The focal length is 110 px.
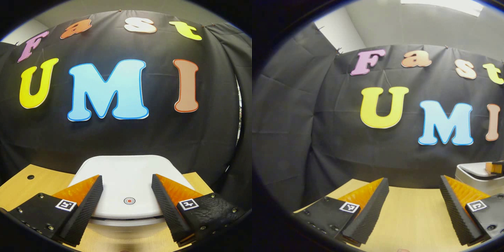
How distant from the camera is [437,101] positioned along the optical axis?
0.714 meters

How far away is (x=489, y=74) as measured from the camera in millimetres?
588

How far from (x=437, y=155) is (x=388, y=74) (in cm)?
81.3

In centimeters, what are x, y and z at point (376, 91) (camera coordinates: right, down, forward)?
(-2.4, -30.0, 84.5)

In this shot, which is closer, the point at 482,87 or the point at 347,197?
the point at 347,197

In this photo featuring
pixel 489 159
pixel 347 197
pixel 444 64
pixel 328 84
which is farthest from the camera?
pixel 328 84

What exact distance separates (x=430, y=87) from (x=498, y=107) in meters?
0.658

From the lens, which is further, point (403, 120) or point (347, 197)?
point (403, 120)

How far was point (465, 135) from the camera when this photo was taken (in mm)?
606

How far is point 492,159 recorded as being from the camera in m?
0.509

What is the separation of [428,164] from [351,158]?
1.937 feet

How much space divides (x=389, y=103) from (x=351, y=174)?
707mm

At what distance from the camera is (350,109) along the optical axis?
0.896 metres

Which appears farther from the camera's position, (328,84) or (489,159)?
(328,84)

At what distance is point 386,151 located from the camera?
777mm

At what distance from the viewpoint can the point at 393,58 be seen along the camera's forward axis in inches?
34.42

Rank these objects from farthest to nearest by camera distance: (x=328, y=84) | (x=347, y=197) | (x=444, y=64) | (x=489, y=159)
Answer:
(x=328, y=84)
(x=444, y=64)
(x=489, y=159)
(x=347, y=197)

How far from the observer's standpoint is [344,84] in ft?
3.145

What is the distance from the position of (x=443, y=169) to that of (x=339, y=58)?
5.512ft

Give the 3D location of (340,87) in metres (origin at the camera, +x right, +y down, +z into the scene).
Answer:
(-0.380, -0.397, 0.966)

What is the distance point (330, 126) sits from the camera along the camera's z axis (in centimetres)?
93.3

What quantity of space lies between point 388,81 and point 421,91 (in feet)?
0.927

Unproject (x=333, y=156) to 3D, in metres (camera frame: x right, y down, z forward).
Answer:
(-0.406, 0.283, 0.898)
